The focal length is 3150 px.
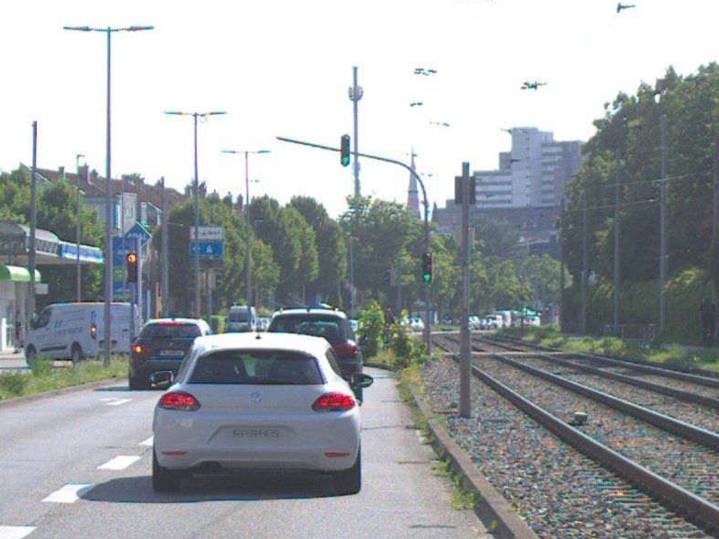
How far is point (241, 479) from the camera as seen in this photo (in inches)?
1018

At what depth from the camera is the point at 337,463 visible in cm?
2576

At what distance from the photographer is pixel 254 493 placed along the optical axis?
2644cm

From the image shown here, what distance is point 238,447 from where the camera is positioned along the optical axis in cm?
2577

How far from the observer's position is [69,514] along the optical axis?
23.5m

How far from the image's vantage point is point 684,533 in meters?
21.1

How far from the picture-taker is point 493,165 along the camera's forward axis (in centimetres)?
4468
